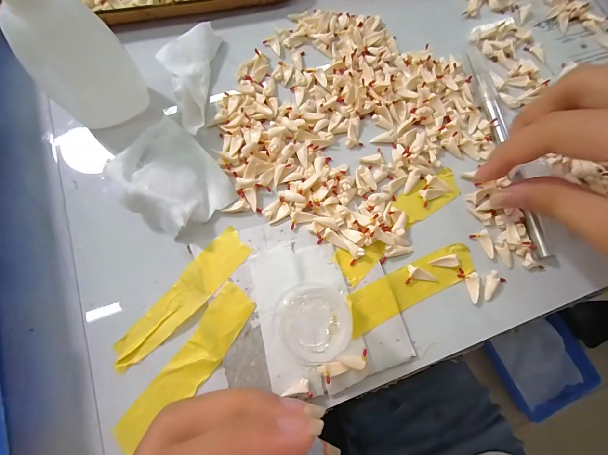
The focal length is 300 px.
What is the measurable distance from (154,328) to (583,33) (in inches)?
13.69

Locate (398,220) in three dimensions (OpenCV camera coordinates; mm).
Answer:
(53, -4, 169)

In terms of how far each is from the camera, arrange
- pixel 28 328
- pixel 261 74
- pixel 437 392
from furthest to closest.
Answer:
pixel 437 392 → pixel 261 74 → pixel 28 328

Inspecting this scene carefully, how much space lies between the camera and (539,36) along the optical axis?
221 mm

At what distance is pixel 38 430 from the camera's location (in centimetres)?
12.3

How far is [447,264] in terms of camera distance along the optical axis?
165 millimetres

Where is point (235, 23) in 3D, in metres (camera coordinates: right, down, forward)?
(-0.048, -0.141, 0.207)

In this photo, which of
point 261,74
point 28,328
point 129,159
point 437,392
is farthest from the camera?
point 437,392

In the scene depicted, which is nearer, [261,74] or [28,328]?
[28,328]

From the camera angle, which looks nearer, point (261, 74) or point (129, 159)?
point (129, 159)

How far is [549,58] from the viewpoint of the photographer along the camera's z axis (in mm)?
214

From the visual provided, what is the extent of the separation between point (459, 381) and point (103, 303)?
34.6 centimetres

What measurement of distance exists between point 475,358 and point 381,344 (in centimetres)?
90.9

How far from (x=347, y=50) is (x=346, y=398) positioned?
216 mm

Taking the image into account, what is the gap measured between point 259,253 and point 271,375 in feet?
0.195

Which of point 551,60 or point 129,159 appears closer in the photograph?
point 129,159

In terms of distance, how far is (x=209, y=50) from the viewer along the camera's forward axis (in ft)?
0.635

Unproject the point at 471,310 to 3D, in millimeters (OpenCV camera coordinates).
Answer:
(90, 45, 161)

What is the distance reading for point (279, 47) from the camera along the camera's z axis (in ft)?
0.672

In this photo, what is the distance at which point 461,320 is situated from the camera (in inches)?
6.30

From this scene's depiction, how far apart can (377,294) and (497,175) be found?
88 millimetres

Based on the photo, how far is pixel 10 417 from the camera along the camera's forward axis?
118mm

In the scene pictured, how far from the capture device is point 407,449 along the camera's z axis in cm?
26.7
